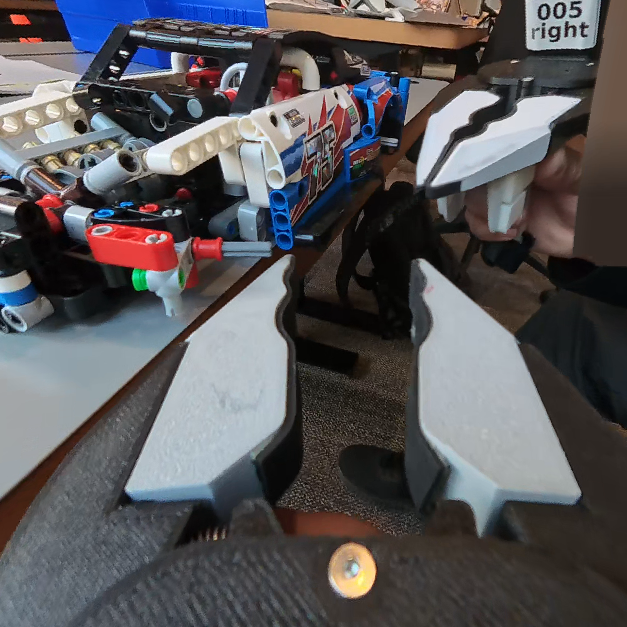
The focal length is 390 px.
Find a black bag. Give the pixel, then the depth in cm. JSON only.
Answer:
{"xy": [384, 235], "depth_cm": 90.2}

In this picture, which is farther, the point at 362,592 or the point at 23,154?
the point at 23,154

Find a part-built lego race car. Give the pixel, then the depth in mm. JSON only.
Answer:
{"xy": [293, 155], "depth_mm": 140}

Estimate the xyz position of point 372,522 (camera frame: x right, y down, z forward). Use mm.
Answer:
(118, 387, 735)

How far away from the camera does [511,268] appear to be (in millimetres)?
265

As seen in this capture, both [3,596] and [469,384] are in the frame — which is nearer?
[3,596]

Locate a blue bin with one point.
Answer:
[152,8]

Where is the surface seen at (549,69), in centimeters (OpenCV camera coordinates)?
(13.4, -13.9, 20.2)

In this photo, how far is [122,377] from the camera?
4.10 inches

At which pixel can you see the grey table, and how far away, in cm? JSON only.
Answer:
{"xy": [16, 387], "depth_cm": 10.2}

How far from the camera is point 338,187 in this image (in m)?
0.187

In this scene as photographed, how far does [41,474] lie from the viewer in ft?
0.288

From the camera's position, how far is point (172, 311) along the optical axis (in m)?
0.117

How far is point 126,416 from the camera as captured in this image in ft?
0.263

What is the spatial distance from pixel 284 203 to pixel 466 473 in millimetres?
110

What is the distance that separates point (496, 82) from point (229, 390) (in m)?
0.226

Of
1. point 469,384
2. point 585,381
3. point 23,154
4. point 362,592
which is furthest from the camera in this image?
point 585,381

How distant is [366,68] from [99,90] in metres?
0.143

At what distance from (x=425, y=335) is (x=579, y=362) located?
14.26 inches

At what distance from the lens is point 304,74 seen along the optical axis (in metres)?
0.174

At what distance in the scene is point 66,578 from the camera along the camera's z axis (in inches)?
2.29
